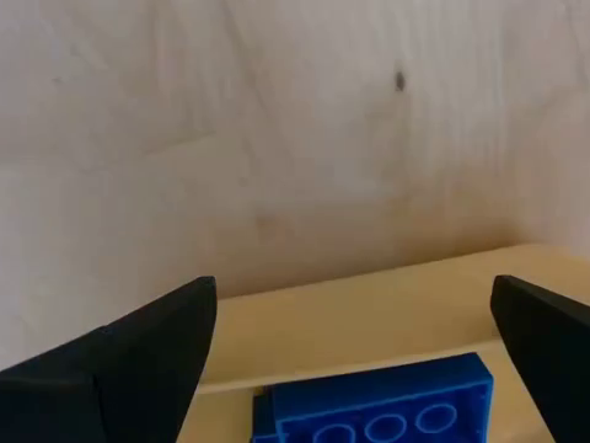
Question: From the camera, how far is the spot at pixel (337,42)? Use metres. Tell me briefly.
Answer: From the viewpoint of this photo, the spot at pixel (337,42) is 0.12 m away.

Question: From the camera, how far is the spot at pixel (145,377)? Use metres. Tell me briefly.
Answer: From the viewpoint of this photo, the spot at pixel (145,377) is 0.07 m away.

Question: From the camera, how far is the spot at pixel (495,39)? Use metres. Tell me briefly.
Answer: From the viewpoint of this photo, the spot at pixel (495,39) is 0.12 m away.

